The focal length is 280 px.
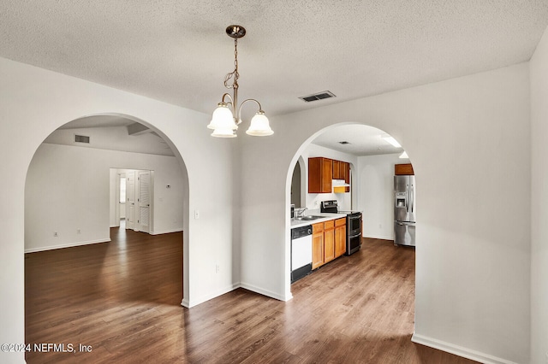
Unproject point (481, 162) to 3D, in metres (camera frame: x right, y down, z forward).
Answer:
(1.85, -0.17, 2.53)

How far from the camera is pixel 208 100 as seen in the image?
3350 millimetres

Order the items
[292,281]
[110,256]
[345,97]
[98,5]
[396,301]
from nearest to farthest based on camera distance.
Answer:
1. [98,5]
2. [345,97]
3. [396,301]
4. [292,281]
5. [110,256]

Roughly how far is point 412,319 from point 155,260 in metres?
4.84

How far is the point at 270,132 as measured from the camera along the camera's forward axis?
2.00 metres

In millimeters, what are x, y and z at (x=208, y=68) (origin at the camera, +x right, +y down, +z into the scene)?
(-571, -988, 2471)

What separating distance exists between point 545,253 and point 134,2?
3.07m

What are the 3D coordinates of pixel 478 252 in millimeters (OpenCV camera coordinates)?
(1831, 633, 2543)

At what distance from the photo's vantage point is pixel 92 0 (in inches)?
61.6

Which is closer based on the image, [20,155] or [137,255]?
[20,155]

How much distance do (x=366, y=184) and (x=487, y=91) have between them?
611 centimetres

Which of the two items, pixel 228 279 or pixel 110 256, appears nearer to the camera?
pixel 228 279

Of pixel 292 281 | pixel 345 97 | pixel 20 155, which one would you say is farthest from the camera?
pixel 292 281

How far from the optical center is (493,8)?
164 cm

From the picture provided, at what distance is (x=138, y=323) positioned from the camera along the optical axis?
125 inches

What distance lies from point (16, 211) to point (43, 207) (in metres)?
5.43

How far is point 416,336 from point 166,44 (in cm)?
343

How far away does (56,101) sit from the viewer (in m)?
2.55

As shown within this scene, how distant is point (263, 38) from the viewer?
1.95m

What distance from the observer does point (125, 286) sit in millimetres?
4344

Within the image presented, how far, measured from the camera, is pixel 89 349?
8.80 feet

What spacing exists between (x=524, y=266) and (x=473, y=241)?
382 mm

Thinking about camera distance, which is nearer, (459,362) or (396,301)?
(459,362)
